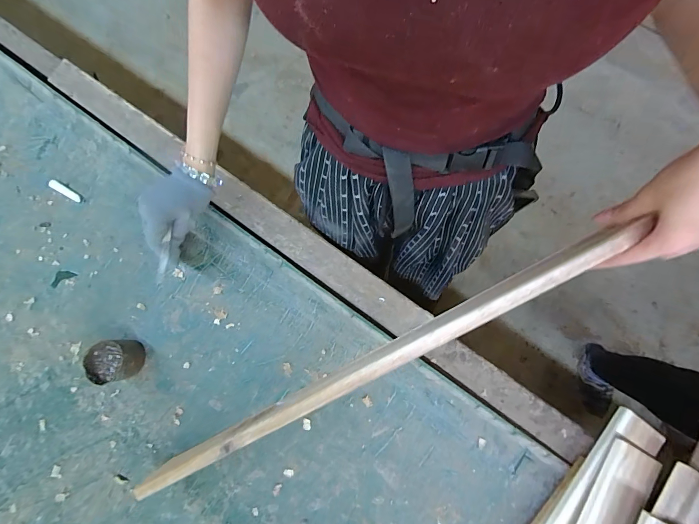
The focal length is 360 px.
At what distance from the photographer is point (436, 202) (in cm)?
38.1

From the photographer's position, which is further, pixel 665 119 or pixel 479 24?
pixel 665 119

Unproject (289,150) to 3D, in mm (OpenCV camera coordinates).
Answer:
(-235, -441, 1403)

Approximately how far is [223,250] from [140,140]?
0.224 metres

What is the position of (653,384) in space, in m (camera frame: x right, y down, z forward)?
(0.730, 0.294, 0.853)

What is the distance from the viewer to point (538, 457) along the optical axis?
1.488 ft

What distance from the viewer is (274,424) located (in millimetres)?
364

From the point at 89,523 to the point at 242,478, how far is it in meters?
0.200

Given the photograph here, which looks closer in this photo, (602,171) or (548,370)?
(548,370)

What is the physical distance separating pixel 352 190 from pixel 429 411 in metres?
0.303

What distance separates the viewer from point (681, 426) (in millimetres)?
735

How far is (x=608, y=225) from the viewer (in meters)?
0.309

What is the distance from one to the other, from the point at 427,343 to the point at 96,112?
24.02 inches

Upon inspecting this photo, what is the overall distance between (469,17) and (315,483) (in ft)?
1.655

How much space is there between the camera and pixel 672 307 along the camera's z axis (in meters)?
1.257

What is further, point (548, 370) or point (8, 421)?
point (548, 370)

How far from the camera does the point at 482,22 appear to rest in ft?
0.513

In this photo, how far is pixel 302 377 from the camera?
0.485 meters

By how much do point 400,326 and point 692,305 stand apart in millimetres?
1388

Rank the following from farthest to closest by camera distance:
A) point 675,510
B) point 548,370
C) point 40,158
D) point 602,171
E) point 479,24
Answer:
point 602,171
point 548,370
point 40,158
point 675,510
point 479,24

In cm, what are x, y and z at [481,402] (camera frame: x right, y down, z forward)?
(17.0, 18.1, 45.8)

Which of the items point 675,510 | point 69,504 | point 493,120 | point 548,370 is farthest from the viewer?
point 548,370

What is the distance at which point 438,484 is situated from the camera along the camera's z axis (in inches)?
17.85
